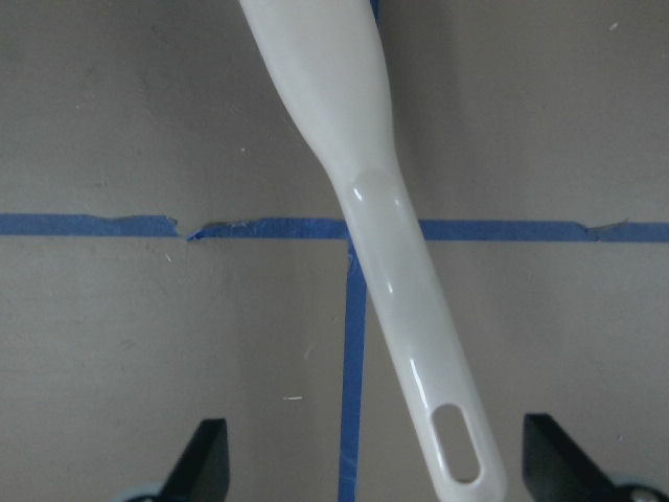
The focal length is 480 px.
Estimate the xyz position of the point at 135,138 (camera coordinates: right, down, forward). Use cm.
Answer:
(-8.8, -4.7, 20.8)

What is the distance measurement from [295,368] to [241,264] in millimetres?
60

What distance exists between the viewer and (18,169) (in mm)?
210

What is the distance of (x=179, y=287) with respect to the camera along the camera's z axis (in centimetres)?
22.8

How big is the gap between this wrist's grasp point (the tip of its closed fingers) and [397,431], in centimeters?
10.5

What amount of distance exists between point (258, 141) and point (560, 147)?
0.135 meters

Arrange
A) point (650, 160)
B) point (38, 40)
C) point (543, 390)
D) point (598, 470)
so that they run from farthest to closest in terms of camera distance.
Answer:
point (543, 390) > point (650, 160) > point (38, 40) > point (598, 470)

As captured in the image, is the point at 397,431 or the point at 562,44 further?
the point at 397,431

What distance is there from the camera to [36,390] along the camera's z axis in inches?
9.47

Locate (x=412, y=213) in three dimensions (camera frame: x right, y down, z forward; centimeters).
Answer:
(2.4, -1.1, 16.0)

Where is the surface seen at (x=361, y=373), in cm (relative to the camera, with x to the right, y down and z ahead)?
(1.0, 6.4, 24.5)

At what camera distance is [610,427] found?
0.261 m

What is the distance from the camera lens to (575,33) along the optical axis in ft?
0.665

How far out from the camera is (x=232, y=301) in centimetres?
23.1

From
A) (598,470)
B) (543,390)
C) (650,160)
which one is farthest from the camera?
(543,390)

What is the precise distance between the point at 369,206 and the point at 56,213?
0.489ft

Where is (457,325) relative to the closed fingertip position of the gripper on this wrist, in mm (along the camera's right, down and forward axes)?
(47, -21, 80)

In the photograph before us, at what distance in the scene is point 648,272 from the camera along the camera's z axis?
23.6cm

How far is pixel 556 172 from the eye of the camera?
0.220 meters

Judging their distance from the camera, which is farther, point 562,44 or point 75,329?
point 75,329

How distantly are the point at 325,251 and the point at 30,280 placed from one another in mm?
138

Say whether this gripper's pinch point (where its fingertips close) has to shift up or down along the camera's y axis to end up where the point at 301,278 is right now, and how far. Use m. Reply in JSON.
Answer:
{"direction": "up", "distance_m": 0.045}

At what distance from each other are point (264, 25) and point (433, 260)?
0.422 feet

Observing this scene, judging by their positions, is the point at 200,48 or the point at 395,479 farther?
the point at 395,479

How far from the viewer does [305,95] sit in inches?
6.07

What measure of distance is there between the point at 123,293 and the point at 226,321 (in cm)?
4.9

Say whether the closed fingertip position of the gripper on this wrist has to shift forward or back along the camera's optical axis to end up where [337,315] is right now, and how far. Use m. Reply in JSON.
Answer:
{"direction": "forward", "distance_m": 0.076}
